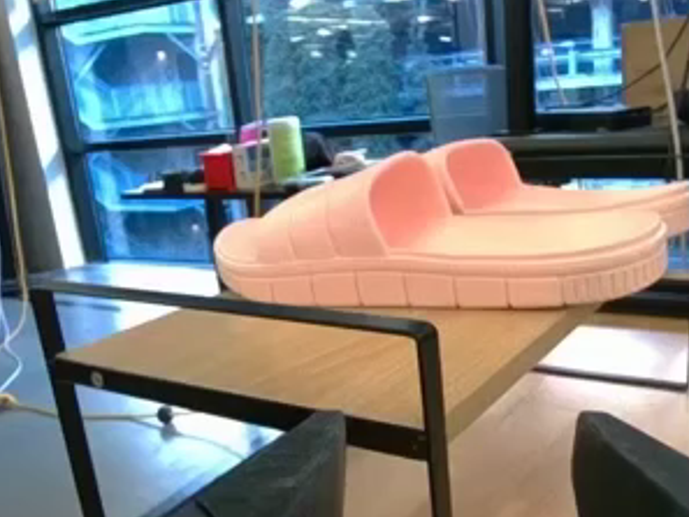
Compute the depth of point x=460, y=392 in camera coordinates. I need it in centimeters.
26.2

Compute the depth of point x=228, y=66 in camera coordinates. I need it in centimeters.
386.9

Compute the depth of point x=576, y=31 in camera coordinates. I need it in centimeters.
272.1

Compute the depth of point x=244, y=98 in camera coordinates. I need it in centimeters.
386.3

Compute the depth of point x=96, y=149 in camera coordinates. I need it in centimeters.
438.2

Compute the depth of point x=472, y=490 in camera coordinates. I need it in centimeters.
48.2

